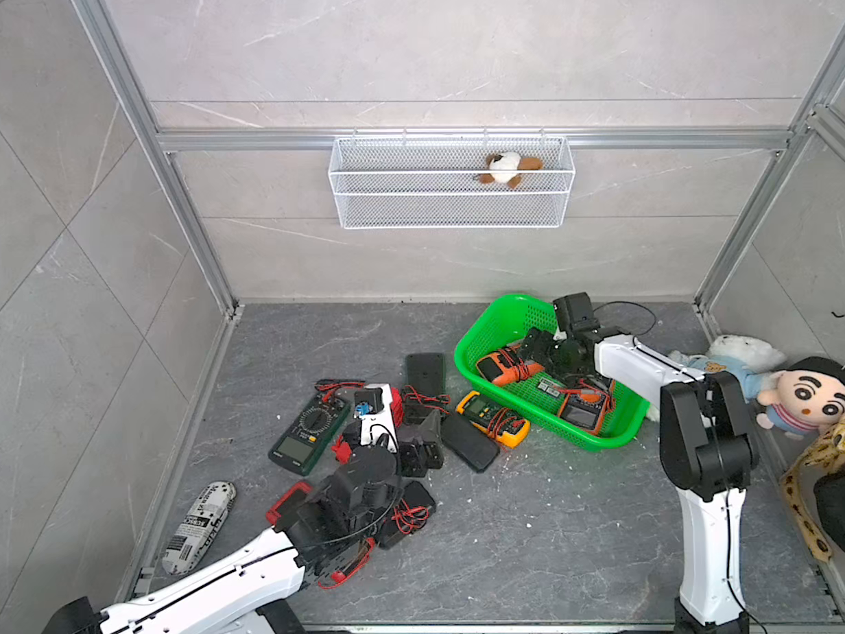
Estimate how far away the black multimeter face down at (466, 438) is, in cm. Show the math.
Actual span ≈ 12.8 cm
Edge pixels: (443, 414), (490, 462)
Span in the image = √((490 − 443)² + (462 − 414)²) = 67 px
Focal length ≈ 500 px
Depth = focal length × actual span ÷ span in the image = 500 × 12.8 ÷ 67 = 95.5 cm
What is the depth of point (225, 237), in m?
1.129
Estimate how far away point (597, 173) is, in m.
0.999
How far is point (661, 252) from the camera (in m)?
1.157
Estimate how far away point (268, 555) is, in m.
0.517
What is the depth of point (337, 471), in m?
0.562
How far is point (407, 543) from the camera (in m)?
0.863
